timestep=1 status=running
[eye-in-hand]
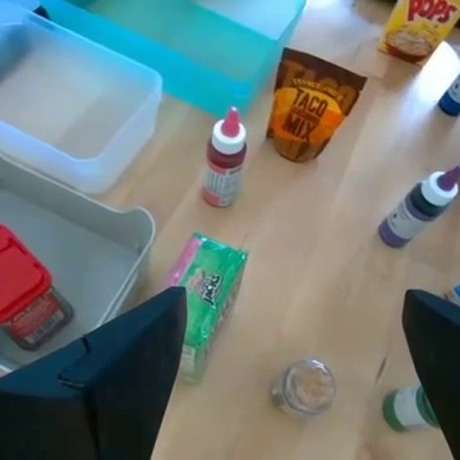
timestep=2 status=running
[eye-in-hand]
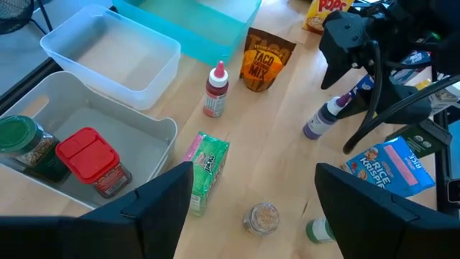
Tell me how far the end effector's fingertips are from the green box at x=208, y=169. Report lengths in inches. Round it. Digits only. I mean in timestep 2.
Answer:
6
